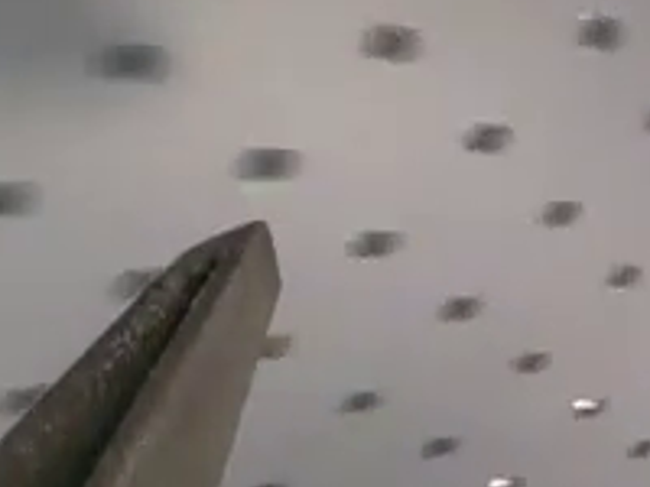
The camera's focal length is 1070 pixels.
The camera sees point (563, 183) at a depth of 182 mm.
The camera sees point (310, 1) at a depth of 149 mm.
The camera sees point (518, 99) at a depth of 169 mm.
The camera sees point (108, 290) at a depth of 163 mm.
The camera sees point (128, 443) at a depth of 97 mm.
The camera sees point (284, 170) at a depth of 162 mm.
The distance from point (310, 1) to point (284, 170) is 26 mm.
